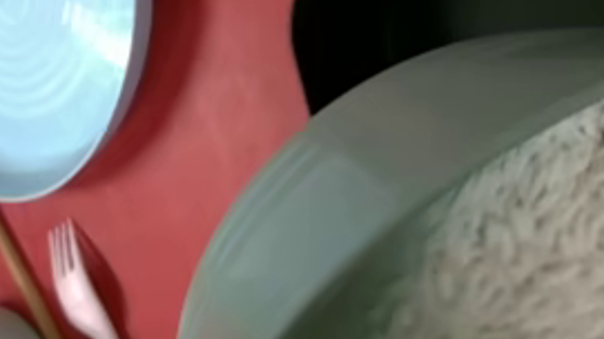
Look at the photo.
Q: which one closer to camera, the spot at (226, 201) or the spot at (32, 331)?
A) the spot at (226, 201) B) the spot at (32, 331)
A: A
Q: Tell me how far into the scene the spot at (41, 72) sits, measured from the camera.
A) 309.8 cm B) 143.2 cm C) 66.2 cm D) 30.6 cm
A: D
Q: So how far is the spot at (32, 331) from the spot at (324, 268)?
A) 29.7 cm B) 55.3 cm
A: A
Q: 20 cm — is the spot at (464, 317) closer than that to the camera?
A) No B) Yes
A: B
